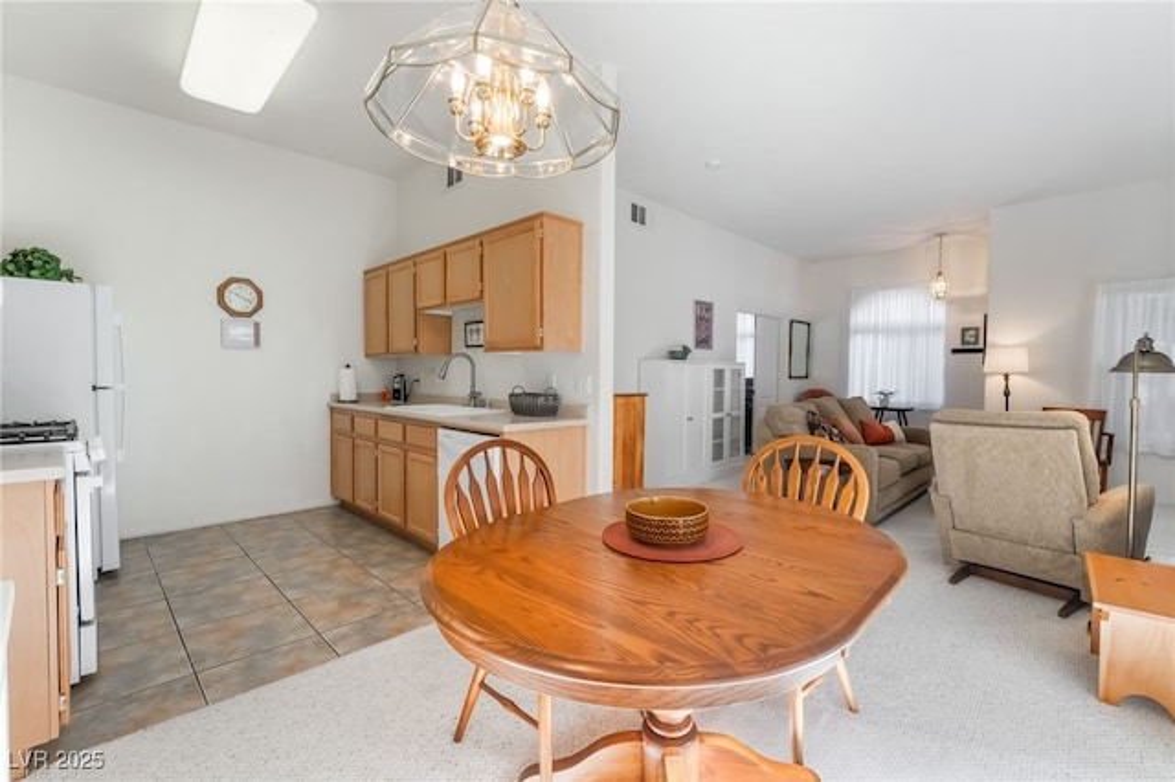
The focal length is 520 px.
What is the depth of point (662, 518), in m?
1.237
